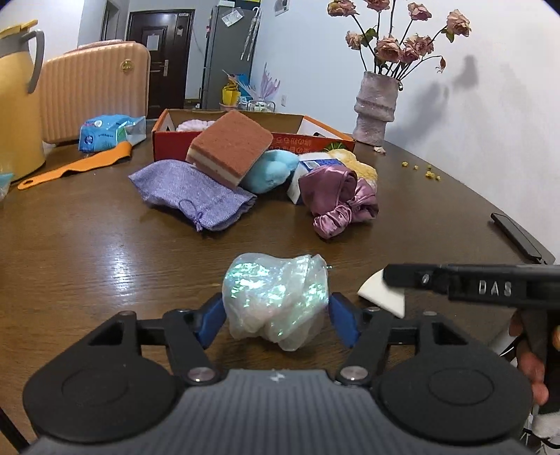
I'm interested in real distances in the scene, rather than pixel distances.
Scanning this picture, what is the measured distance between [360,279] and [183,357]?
0.653 feet

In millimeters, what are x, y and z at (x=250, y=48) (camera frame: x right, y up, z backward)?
(-335, 2198, -2522)

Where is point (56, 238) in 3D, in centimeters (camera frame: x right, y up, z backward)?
(-24.0, -0.5, -20.6)

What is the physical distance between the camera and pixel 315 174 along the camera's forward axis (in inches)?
10.61

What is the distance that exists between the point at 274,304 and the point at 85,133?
540 mm

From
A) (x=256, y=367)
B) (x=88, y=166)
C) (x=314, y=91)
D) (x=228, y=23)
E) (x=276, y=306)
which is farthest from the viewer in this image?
(x=228, y=23)

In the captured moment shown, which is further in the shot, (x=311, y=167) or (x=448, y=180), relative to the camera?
(x=448, y=180)

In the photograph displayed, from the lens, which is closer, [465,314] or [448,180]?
[465,314]

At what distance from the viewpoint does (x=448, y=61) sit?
596 mm

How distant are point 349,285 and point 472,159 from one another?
71.9 cm

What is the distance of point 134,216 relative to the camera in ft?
0.86

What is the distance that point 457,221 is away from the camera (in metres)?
0.39

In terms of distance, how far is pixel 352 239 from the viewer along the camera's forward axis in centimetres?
29.0

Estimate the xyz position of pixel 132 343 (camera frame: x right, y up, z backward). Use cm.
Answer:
(-4.7, -3.5, -6.9)

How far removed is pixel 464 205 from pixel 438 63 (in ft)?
1.86

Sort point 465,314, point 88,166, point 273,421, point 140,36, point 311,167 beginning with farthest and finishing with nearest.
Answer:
point 140,36 → point 88,166 → point 311,167 → point 465,314 → point 273,421

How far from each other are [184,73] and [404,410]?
501.5 centimetres

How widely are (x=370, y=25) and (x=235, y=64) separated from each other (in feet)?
7.18

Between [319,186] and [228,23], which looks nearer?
[319,186]

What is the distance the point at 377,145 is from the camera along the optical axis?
78.1 centimetres

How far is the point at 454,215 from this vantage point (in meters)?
0.42

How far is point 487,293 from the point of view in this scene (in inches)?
4.17

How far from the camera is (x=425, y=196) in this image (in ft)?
1.54
